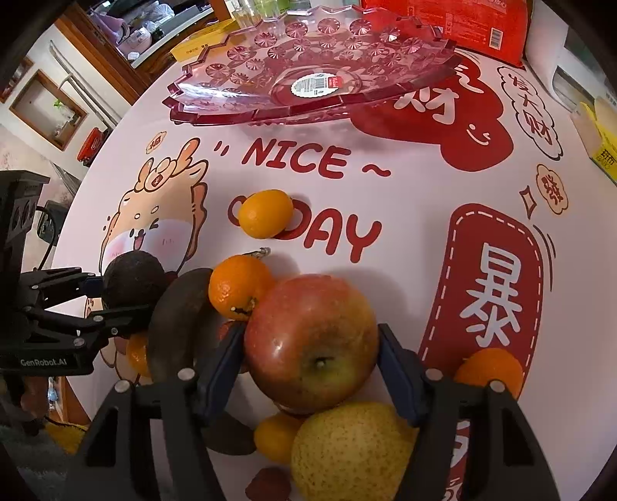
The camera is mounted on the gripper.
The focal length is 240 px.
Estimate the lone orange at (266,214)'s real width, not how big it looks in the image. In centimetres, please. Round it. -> 4 centimetres
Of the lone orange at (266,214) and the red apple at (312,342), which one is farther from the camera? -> the lone orange
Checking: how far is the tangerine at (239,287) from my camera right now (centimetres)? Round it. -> 12 centimetres
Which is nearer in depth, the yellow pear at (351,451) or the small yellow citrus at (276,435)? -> the yellow pear
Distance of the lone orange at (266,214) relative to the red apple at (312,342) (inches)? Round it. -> 3 inches
